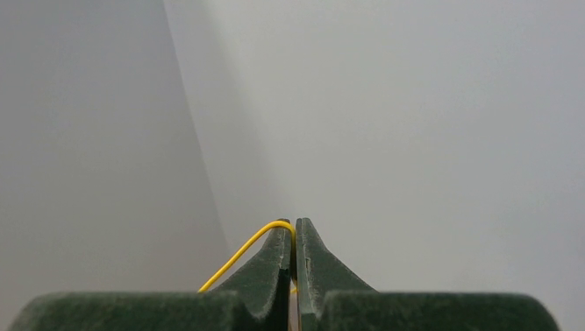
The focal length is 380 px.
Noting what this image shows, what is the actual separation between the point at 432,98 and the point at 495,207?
0.117 metres

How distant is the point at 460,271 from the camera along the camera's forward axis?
37.8cm

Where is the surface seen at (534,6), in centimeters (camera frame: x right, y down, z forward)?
(18.2, -11.9, 28.7)

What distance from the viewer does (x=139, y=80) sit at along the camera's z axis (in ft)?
2.415

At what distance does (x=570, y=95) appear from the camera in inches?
11.18

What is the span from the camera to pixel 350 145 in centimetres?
44.9

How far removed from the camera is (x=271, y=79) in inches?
20.74

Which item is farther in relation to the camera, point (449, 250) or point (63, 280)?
point (63, 280)

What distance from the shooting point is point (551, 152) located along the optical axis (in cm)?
30.1

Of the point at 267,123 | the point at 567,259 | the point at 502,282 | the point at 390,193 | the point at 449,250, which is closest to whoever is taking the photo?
the point at 567,259

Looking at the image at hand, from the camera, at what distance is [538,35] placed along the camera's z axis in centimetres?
29.1

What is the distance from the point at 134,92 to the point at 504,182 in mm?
651

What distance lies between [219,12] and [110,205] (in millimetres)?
427

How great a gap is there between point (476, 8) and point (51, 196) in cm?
72.3

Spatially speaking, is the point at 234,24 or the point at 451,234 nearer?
the point at 451,234

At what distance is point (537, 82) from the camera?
11.73 inches

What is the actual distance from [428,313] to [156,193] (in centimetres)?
81.3

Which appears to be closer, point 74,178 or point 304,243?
point 304,243

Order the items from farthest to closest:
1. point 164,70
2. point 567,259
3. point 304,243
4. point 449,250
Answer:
point 164,70 > point 449,250 > point 567,259 > point 304,243

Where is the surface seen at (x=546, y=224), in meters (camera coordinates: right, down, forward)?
(0.215, 0.050, 0.314)

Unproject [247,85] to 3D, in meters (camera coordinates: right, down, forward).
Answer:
(-0.066, -0.118, 0.573)

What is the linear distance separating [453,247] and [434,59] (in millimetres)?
184

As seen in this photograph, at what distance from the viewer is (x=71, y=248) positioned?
0.722 meters
